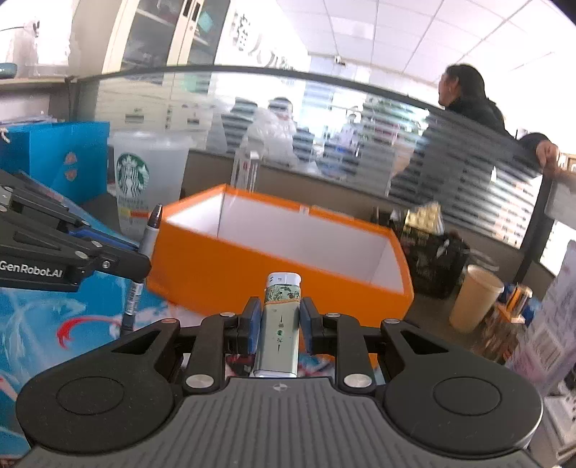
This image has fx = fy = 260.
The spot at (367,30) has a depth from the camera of 256.9 cm.
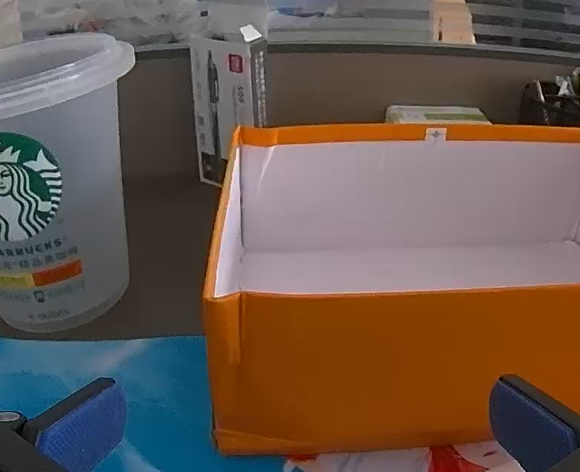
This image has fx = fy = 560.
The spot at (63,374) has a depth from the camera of 32.4 cm.
